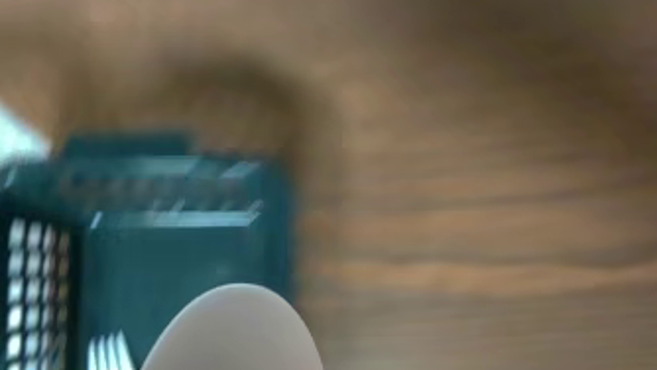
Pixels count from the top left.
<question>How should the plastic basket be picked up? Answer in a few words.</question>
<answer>Grip it by the rim</answer>
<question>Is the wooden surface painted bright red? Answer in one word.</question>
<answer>No</answer>
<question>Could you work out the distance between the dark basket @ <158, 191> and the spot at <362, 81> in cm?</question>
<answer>Measured in 3D, the distance from the dark basket @ <158, 191> to the spot at <362, 81> is 12.4 centimeters.</answer>
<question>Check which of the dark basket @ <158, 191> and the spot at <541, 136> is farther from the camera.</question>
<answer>In terms of distance to the camera, between the dark basket @ <158, 191> and the spot at <541, 136> the larger belongs to the spot at <541, 136>.</answer>
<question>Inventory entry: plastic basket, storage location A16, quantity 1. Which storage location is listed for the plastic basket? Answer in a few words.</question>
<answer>A16</answer>
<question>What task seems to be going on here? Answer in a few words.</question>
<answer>Moving a gripper near a basket</answer>
